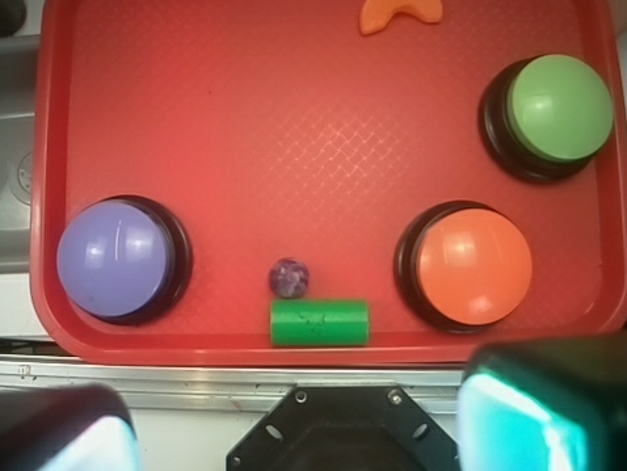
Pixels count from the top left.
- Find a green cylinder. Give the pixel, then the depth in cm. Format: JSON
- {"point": [318, 322], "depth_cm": 26}
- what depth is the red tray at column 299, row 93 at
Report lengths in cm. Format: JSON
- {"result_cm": 31}
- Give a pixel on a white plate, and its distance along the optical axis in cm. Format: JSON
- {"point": null, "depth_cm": null}
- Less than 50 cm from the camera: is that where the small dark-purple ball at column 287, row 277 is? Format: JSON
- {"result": true}
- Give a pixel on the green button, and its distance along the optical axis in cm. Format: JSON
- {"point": [558, 110], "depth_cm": 28}
